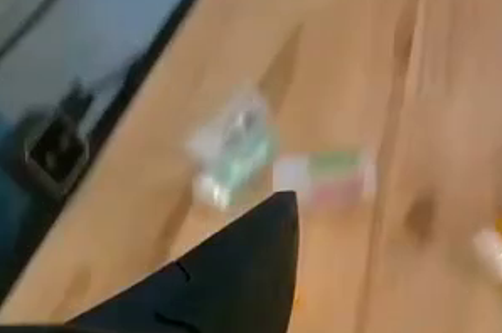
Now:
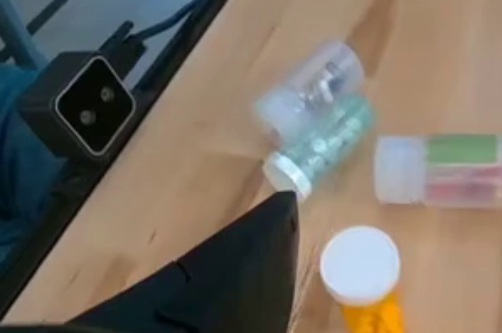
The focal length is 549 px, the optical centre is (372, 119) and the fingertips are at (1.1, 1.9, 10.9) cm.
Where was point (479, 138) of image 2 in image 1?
[349, 154]
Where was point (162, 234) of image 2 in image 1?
[116, 252]
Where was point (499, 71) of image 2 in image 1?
[375, 102]
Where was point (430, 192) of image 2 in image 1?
[315, 197]
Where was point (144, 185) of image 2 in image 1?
[97, 213]
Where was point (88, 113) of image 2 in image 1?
[51, 158]
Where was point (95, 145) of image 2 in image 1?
[57, 184]
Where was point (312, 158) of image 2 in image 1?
[231, 180]
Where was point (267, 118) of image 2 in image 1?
[196, 151]
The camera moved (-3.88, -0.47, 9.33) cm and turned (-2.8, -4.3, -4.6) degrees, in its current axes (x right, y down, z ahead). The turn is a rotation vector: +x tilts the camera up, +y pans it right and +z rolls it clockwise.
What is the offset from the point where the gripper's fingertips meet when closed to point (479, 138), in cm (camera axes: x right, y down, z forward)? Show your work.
Match in image 1: (349, 154)
Lens distortion: small
With the camera's turn undone = (349, 154) rotated by (2.8, 4.3, 4.6) degrees = (389, 127)
Disparity in x = 389 - 479 = -90 px
Pixels from centre = 389 - 372 = 17 px
Depth = (focal length * move right - pixels from centre * move ahead) / disparity = (549 * (-3.88) - 17 * 9.33) / (-90) = (-2130.12 - 158.61) / (-90) = -2288.73 / (-90) = 25.4 cm
Right of the camera = (x - centre x) * depth / focal length = (479 - 372) * 25.4 / 549 = 5.0 cm
Down from the camera = (y - centre y) * depth / focal length = (138 - 119) * 25.4 / 549 = 0.9 cm
From the fingertips = (right, down, depth) - fingertips = (5.0, 0.9, 25.4) - (1.1, 1.9, 10.9) = (3.9, -1.0, 14.5) cm
Between the fingers? no
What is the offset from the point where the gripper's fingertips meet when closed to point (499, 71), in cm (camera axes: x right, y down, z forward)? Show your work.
Match in image 1: (375, 102)
Lens distortion: small
With the camera's turn undone = (375, 102) rotated by (2.8, 4.3, 4.6) degrees = (419, 77)
Disparity in x = 419 - 499 = -80 px
Pixels from centre = 419 - 372 = 47 px
Depth = (focal length * move right - pixels from centre * move ahead) / disparity = (549 * (-3.88) - 47 * 9.33) / (-80) = (-2130.12 - 438.51) / (-80) = -2568.63 / (-80) = 32.1 cm
Right of the camera = (x - centre x) * depth / focal length = (499 - 372) * 32.1 / 549 = 7.4 cm
Down from the camera = (y - centre y) * depth / focal length = (71 - 119) * 32.1 / 549 = -2.8 cm
From the fingertips = (right, down, depth) - fingertips = (7.4, -2.8, 32.1) - (1.1, 1.9, 10.9) = (6.3, -4.7, 21.2) cm
Between the fingers? no
